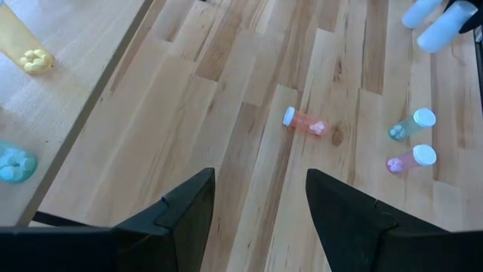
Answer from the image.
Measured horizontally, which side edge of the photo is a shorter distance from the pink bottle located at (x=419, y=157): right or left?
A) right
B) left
A)
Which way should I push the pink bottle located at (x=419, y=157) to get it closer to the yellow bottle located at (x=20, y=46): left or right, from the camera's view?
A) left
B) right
A)
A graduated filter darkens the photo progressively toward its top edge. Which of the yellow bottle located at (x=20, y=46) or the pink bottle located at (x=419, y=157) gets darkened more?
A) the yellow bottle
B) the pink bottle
A)
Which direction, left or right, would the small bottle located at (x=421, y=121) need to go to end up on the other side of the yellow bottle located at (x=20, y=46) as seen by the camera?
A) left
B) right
A)
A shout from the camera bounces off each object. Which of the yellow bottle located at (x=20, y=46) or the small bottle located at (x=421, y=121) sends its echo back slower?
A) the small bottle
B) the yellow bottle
A)
